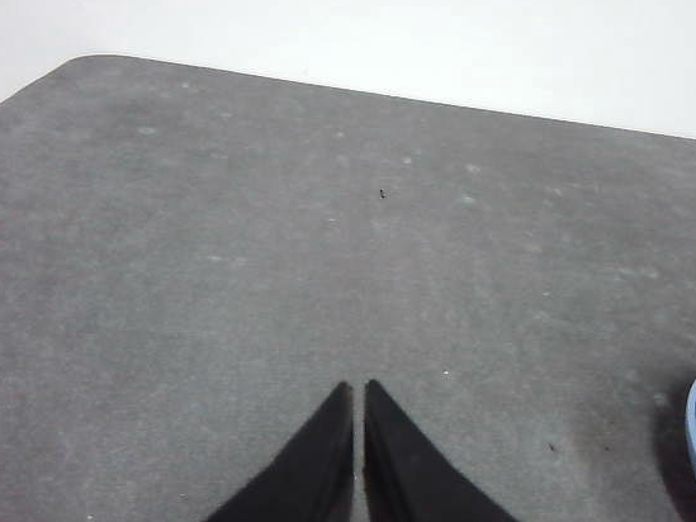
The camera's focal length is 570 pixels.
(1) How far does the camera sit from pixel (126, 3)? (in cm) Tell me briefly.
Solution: Approximately 63.9cm.
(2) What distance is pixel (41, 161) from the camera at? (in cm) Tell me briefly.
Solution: Around 43.8cm.
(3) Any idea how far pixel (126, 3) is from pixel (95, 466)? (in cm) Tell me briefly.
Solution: Roughly 56.4cm.
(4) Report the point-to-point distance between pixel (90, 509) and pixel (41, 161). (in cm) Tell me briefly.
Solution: roughly 30.7cm
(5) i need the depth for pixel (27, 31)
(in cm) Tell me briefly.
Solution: About 65.3cm.
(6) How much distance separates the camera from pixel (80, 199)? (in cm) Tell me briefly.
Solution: I'd say 40.2cm.
